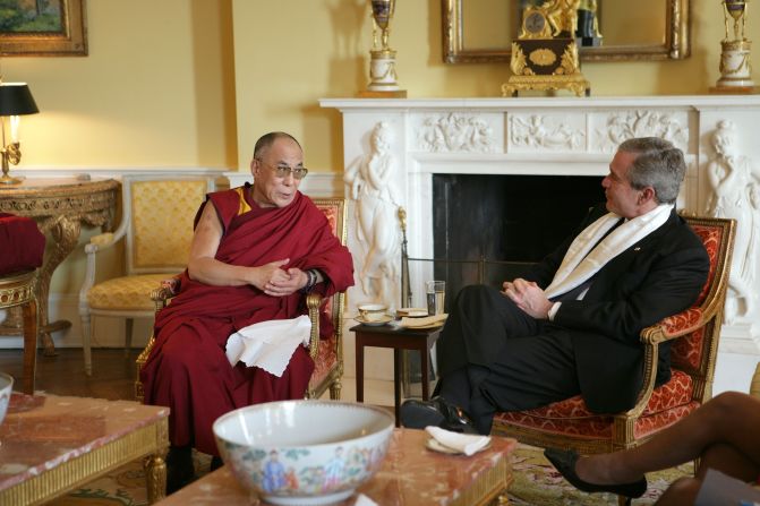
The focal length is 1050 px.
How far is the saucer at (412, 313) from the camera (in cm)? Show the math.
Edges: (396, 312), (427, 312)
True span ≈ 12.7 cm
Apparent span = 427 - 396 = 31 px
Depth = focal length · true span / apparent span = 1050 · 12.7 / 31 = 430.2 cm
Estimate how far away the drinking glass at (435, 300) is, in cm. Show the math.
Edges: (435, 280), (435, 315)
True span ≈ 14.0 cm
Apparent span = 315 - 280 = 35 px
Depth = focal length · true span / apparent span = 1050 · 14.0 / 35 = 420.0 cm
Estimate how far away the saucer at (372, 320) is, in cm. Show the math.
Edges: (355, 319), (394, 319)
True span ≈ 15.3 cm
Apparent span = 394 - 355 = 39 px
Depth = focal length · true span / apparent span = 1050 · 15.3 / 39 = 411.9 cm
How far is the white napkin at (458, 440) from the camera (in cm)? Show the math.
Edges: (425, 430), (490, 442)
True span ≈ 15.9 cm
Apparent span = √((490 - 425)² + (442 - 430)²) = 66 px
Depth = focal length · true span / apparent span = 1050 · 15.9 / 66 = 253.0 cm
